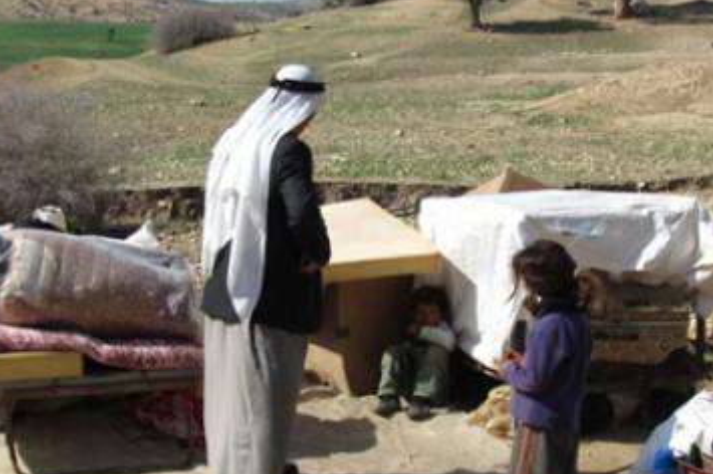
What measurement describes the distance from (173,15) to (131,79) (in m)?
22.6

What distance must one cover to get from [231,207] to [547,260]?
4.44 feet

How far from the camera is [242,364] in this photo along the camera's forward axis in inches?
223

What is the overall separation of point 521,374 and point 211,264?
4.62 ft

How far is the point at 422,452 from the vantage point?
6.67m

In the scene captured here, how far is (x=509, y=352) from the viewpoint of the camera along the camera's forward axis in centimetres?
635

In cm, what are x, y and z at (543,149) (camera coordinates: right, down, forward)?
(283, -132, 2052)

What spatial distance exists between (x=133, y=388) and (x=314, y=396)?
1.48 m

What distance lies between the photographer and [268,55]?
160 feet

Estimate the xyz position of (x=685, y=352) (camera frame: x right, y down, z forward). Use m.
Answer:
(1.76, 0.62, 7.23)

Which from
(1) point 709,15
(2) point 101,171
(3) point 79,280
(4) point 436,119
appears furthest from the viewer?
(1) point 709,15

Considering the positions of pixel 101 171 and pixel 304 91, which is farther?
pixel 101 171

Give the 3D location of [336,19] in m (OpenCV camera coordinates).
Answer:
(-0.92, -10.05, 62.87)

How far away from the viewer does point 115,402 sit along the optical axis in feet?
23.1

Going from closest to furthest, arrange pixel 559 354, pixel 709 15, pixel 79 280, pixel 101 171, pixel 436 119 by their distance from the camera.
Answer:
pixel 559 354 < pixel 79 280 < pixel 101 171 < pixel 436 119 < pixel 709 15

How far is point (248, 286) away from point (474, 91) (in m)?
27.8

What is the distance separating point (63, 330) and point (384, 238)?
2020 mm

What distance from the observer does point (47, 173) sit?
15.3m

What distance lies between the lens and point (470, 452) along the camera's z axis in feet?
21.8

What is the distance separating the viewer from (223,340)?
5736mm

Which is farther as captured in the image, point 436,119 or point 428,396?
point 436,119

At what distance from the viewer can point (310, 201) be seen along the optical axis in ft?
18.1

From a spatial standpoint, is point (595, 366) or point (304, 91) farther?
point (595, 366)
